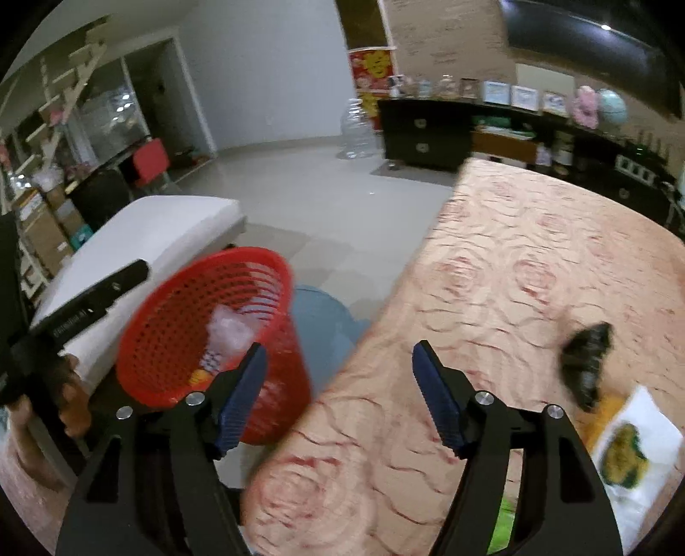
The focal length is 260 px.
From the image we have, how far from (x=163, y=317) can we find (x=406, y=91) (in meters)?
1.514

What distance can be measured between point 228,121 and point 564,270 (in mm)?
3427

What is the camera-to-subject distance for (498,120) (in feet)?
3.134

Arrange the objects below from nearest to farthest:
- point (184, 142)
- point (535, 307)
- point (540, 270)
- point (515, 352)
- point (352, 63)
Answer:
point (515, 352), point (535, 307), point (540, 270), point (352, 63), point (184, 142)

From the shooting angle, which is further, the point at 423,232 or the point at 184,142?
the point at 184,142

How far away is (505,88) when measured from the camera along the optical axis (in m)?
0.815

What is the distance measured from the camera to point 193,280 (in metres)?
0.307

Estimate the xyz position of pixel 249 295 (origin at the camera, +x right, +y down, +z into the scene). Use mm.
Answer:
(-118, 18, 329)

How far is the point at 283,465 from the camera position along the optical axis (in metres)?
0.171

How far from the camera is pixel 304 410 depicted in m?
0.288

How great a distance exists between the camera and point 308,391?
307 millimetres

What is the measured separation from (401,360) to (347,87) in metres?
2.081

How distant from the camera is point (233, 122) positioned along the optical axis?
99.69 inches

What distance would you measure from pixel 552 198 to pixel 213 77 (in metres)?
3.401

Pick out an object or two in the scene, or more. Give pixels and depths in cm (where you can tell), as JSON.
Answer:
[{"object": "table", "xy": [514, 257], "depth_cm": 28.1}, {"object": "white paper", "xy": [634, 449]}, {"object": "basket", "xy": [171, 317], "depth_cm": 28.8}]

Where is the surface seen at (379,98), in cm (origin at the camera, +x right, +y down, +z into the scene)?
(28.1, -130.0, 152.6)

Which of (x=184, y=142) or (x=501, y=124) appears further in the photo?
(x=184, y=142)

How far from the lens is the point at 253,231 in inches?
51.03
